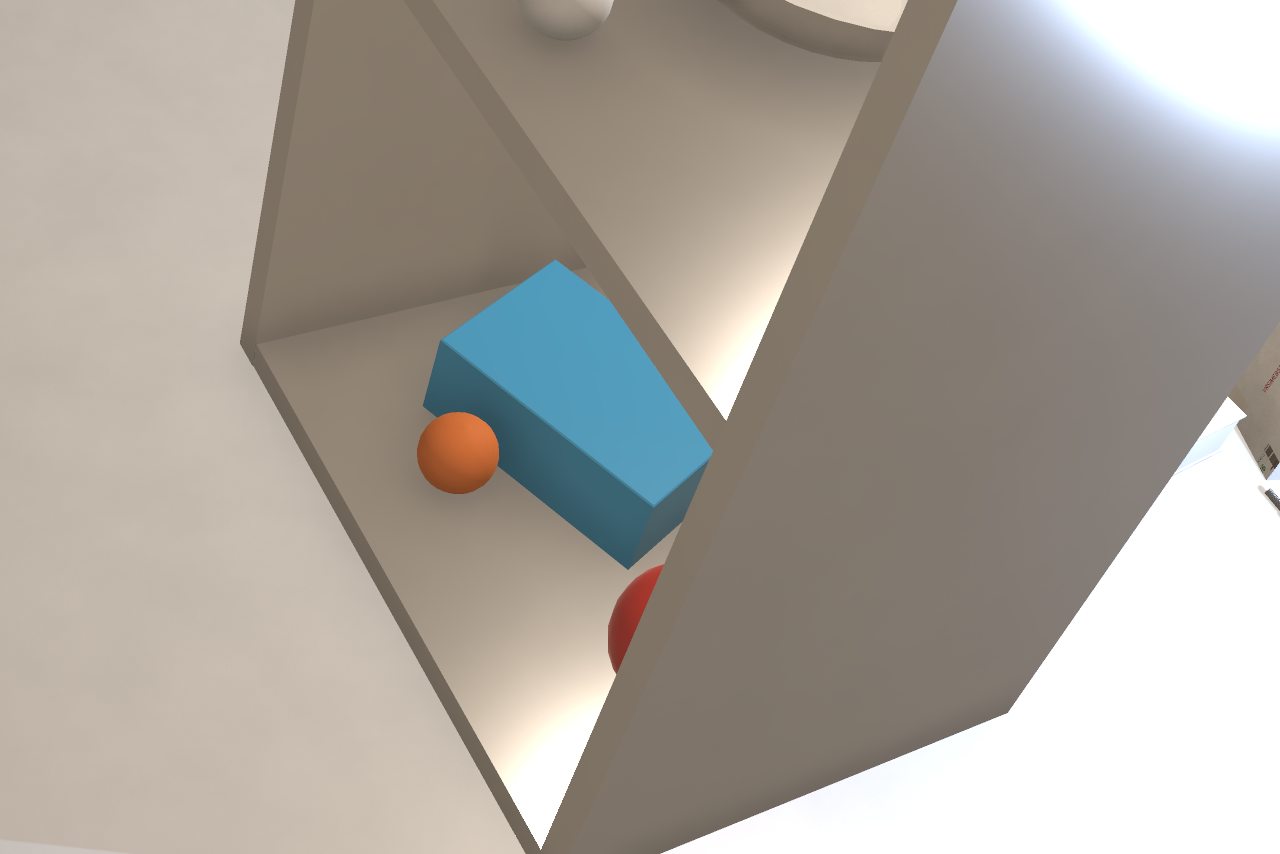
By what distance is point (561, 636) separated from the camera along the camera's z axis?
1.05 m

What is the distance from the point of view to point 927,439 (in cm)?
79.8

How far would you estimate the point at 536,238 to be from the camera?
118.2 cm

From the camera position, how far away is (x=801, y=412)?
0.73m

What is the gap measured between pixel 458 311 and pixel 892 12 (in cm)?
35.3

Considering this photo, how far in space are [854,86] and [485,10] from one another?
161 mm

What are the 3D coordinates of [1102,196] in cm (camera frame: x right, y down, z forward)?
(16.0, -8.0, 72.0)

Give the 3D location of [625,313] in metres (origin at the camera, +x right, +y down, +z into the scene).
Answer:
(-0.005, -0.043, 0.785)

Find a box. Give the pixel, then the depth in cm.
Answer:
(575, 411), 107.8 cm

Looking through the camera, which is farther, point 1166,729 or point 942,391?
point 1166,729

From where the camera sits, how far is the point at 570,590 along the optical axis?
1071 millimetres

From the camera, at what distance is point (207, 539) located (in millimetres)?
1055

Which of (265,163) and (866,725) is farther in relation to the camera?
(265,163)

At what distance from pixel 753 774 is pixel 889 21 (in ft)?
1.16

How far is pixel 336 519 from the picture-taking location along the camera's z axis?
3.556 ft

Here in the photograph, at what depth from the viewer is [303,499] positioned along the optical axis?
1087mm

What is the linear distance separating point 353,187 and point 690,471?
0.23 meters

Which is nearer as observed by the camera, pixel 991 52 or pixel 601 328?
pixel 991 52
